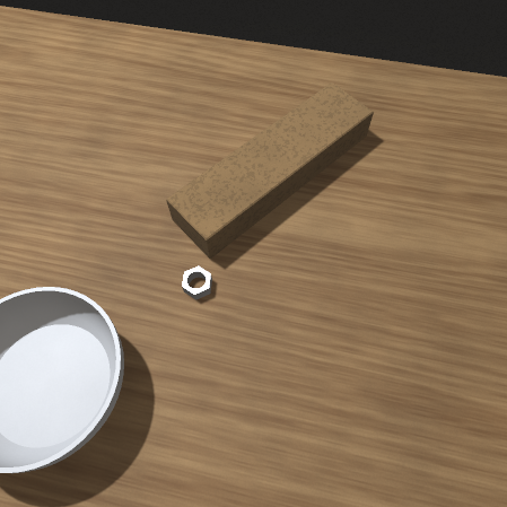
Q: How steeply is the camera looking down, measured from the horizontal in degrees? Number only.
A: 63
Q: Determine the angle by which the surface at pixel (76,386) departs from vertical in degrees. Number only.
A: 90
